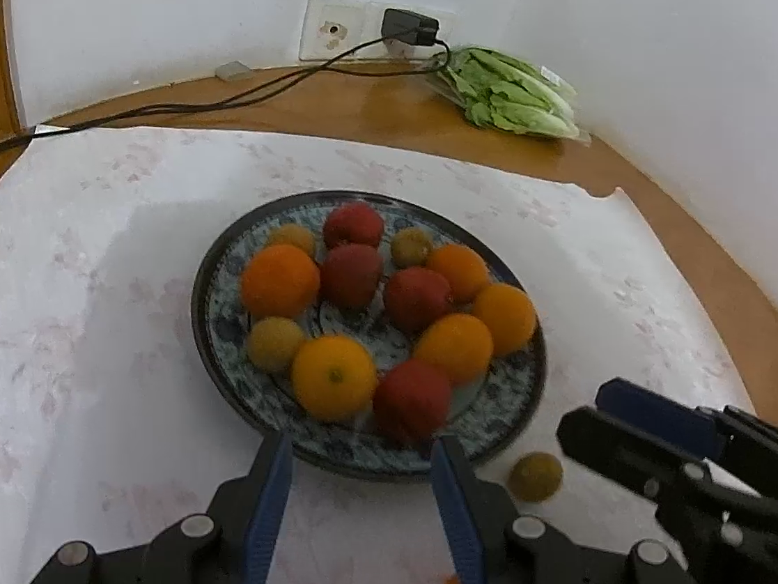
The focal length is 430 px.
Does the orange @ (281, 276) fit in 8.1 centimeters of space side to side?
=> yes
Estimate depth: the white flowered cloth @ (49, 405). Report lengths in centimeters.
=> I'd estimate 15 centimeters.
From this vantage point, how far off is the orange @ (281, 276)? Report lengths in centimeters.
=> 18 centimeters, roughly.
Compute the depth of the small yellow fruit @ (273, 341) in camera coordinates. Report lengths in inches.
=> I'd estimate 7 inches.
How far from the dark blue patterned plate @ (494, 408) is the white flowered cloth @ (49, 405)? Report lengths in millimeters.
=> approx 202 millimeters
